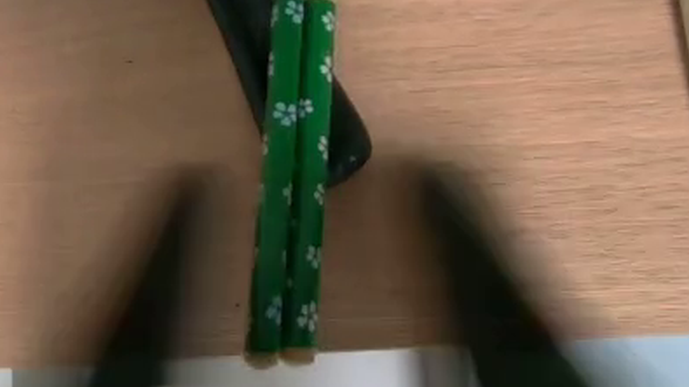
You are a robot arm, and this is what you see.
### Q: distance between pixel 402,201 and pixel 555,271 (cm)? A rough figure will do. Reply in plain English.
In the real scene, pixel 402,201 and pixel 555,271 are separated by 4 centimeters, point to point.

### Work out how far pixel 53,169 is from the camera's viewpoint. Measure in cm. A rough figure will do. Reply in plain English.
From the lens, pixel 53,169 is about 14 centimeters away.

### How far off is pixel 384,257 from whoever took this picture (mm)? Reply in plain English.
Pixel 384,257 is at a depth of 144 millimeters.

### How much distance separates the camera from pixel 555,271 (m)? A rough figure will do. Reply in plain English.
Pixel 555,271 appears at a camera distance of 0.15 meters.

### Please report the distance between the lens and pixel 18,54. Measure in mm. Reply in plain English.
The z-distance from the camera to pixel 18,54 is 139 millimeters.

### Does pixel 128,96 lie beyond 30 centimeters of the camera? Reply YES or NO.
NO

